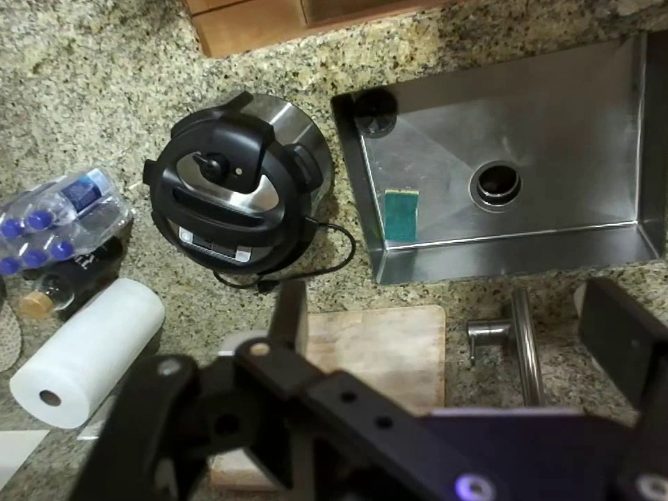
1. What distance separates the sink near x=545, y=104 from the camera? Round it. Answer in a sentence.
The camera is 0.93 m from the sink near x=545, y=104.
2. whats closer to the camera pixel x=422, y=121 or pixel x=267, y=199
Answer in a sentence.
Pixel x=267, y=199 is nearer.
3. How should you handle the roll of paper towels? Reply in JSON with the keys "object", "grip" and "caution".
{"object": "paper towel roll", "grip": "close gently around the middle of the roll", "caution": "avoid crushing it or getting it wet"}
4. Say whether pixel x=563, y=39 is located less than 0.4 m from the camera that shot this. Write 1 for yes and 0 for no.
0
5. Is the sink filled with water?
No, it isn't.
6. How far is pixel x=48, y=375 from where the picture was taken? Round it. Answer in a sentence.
That's 0.91 m.
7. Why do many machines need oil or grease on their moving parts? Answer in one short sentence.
Lubrication reduces friction and wear between parts that rub together.
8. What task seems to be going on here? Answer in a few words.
Possibly kitchen tidying; it's unclear.
